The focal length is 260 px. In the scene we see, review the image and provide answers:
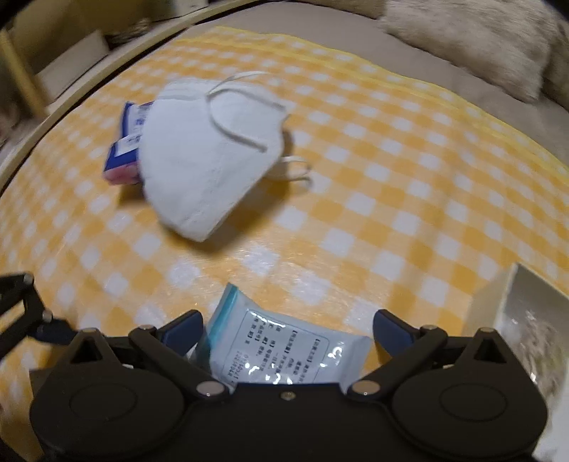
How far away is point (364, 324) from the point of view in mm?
154

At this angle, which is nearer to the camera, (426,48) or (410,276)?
(410,276)

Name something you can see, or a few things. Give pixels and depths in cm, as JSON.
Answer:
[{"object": "blue sachet", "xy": [284, 353], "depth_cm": 13.5}]

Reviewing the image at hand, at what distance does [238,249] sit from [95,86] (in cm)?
44.0

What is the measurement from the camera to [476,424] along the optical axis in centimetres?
3.5

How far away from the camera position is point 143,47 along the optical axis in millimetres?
338

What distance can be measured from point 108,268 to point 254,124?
0.15 metres

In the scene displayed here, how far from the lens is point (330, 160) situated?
0.714 feet

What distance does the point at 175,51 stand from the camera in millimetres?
328

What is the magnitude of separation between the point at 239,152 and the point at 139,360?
139 millimetres

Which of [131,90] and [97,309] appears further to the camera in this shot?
[131,90]

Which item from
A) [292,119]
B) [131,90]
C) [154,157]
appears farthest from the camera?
[131,90]

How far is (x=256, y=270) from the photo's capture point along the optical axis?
0.17m

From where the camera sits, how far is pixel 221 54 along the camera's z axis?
0.31m

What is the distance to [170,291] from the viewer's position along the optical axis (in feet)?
0.54

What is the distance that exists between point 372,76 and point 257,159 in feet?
0.78

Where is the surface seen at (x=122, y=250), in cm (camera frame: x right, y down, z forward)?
(-12.9, 0.3, 17.4)

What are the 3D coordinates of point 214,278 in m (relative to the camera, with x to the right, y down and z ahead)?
(-0.051, 0.021, 0.170)
